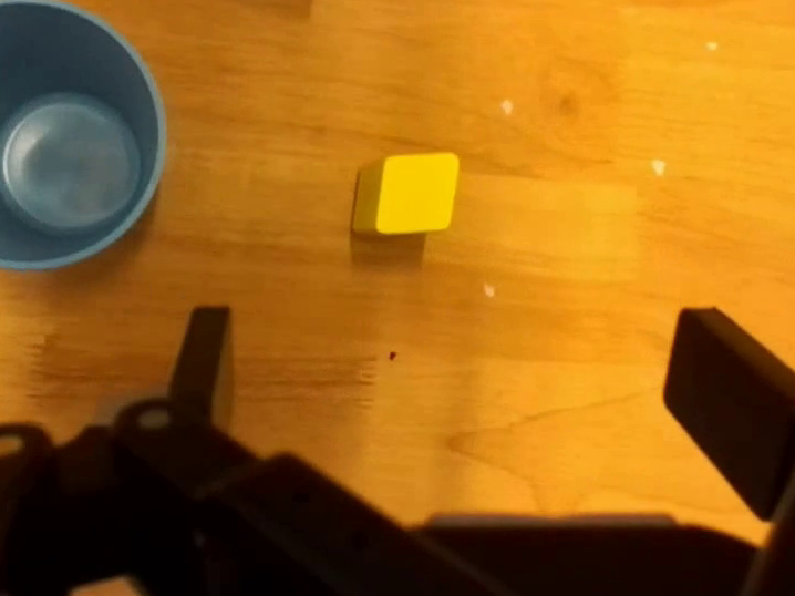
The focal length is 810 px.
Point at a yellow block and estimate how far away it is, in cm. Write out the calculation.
Location: (417, 193)
Edge pixels: (354, 193), (455, 193)
Apparent size = 455 - 354 = 101 px
True size ≈ 4.1 cm
Depth = focal length * true size / apparent size = 810 * 4.1 / 101 = 32.9 cm
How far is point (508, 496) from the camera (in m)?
0.342
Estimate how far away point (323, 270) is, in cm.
33.4
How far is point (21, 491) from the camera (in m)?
0.098
